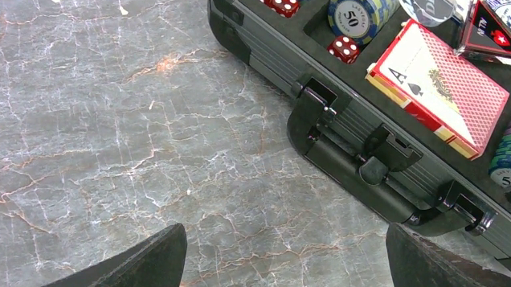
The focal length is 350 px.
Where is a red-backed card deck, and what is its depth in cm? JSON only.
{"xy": [431, 80], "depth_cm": 23.1}
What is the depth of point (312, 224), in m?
0.260
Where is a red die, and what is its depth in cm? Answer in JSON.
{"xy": [343, 47], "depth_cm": 23.8}
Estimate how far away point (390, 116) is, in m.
0.223
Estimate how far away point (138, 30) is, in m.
0.271
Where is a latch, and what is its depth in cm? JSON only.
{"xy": [388, 156], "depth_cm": 22.5}
